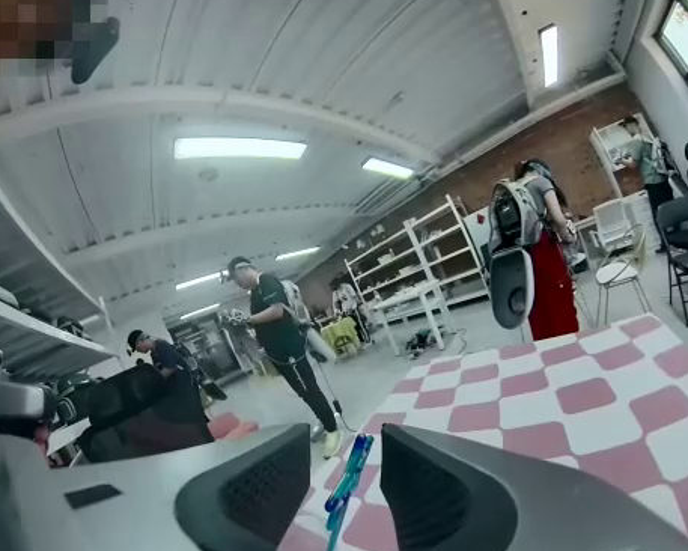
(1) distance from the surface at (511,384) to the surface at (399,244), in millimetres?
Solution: That's roughly 4912 millimetres.
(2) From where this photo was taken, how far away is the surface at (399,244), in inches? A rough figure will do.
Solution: Close to 199 inches.
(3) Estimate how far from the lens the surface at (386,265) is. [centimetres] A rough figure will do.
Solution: I'd say 522 centimetres.
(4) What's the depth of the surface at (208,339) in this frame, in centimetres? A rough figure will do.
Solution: That's 452 centimetres.
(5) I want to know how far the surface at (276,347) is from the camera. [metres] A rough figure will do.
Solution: About 1.66 metres from the camera.
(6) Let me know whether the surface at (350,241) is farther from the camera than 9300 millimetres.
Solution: No.
